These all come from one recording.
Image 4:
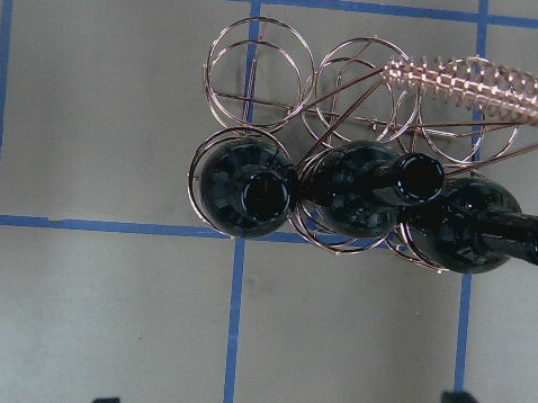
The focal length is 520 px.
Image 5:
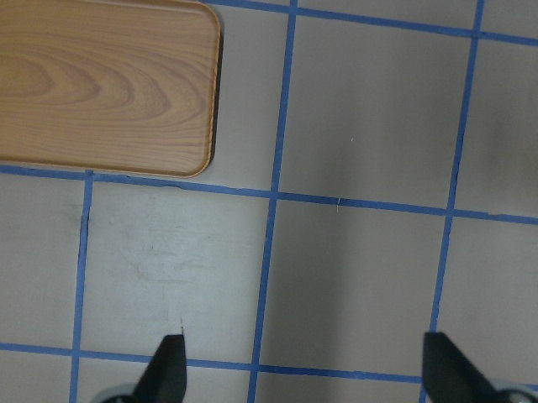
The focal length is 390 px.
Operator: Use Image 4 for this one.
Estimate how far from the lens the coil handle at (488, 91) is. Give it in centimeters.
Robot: around 21.3cm
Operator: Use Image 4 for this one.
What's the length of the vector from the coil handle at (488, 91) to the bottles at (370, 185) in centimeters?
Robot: around 12.6cm
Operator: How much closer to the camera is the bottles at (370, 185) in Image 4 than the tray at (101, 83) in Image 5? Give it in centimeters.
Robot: 16.4cm
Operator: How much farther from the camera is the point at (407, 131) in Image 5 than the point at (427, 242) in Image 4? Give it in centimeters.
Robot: 13.1cm
